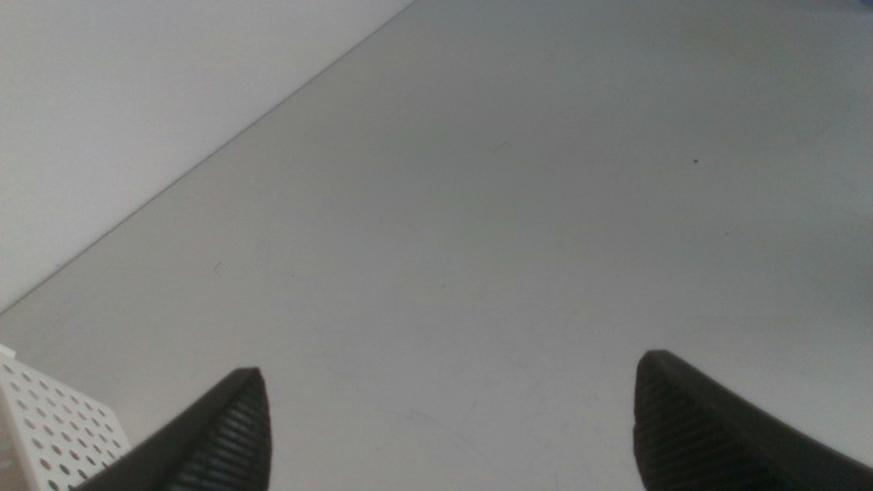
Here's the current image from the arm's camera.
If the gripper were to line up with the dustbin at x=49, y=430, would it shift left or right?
left
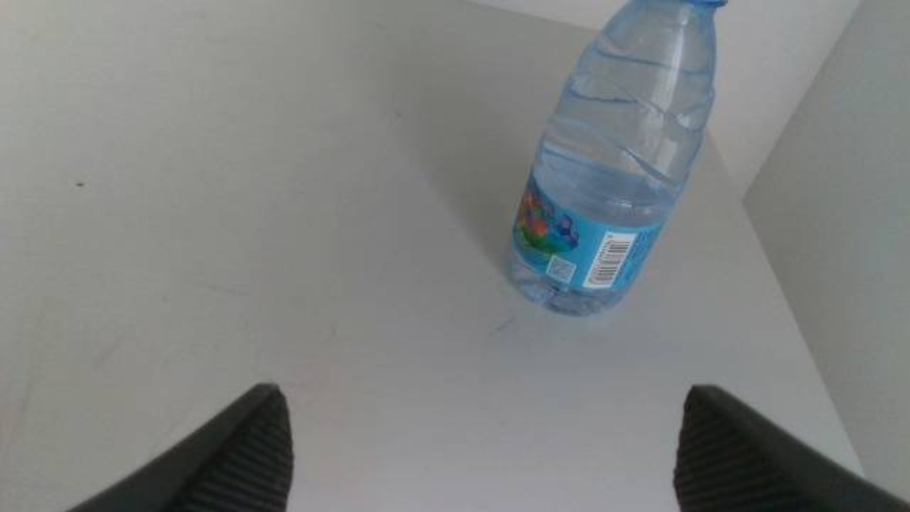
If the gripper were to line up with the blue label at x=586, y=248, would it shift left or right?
right
